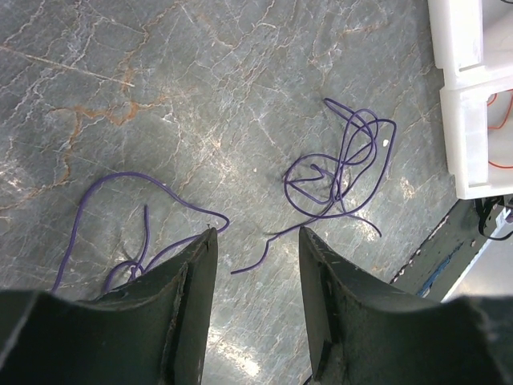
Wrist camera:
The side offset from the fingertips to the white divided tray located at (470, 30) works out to one hundred sixty-three millimetres right.
